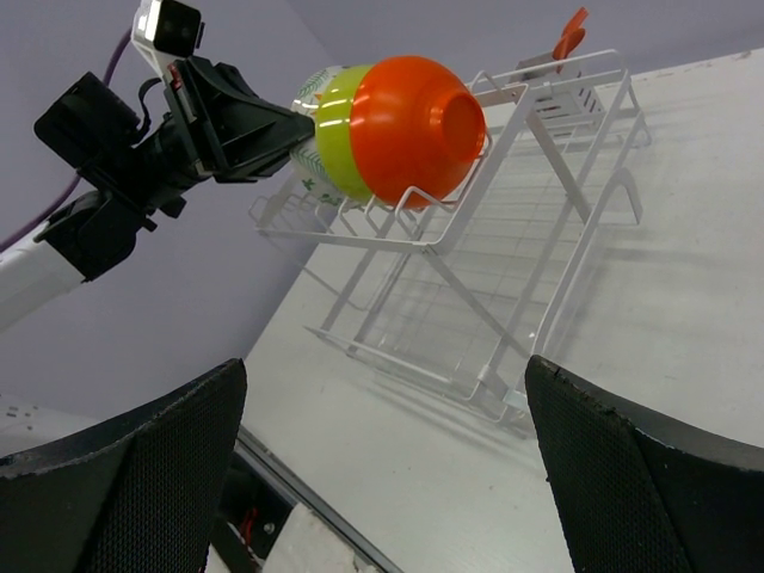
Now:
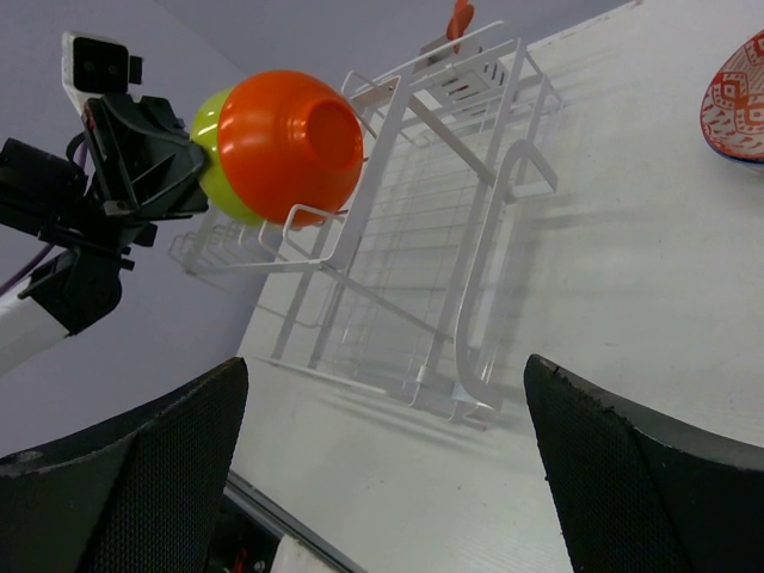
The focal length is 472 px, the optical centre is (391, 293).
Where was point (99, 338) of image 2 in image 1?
[148, 281]
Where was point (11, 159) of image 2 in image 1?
moved
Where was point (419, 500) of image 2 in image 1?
[446, 494]
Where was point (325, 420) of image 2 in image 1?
[357, 401]
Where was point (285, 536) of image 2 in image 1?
[299, 504]
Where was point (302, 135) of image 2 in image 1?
[438, 122]
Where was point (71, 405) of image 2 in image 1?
[109, 339]
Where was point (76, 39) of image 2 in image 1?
moved
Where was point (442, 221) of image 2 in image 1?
[507, 232]
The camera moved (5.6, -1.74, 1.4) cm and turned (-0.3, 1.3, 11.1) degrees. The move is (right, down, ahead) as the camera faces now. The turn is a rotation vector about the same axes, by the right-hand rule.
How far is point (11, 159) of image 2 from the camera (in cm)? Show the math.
In image 1: it moved, so can't triangulate
Depth by eye ≈ 35.4 cm
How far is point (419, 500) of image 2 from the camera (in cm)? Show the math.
In image 1: (446, 494)
Lens distortion: small
Without the rotation = (446, 494) rotated by (0.3, -1.3, -11.1) degrees = (472, 477)
Shift in x = 472 - 419 = 53 px
Pixels from centre = 472 - 391 = 81 px
Depth = (focal length * move right - pixels from centre * move ahead) / shift = (472 * 5.6 - 81 * 1.4) / 53 = (2643.2 - 113.4) / 53 = 2529.8 / 53 = 47.7 cm
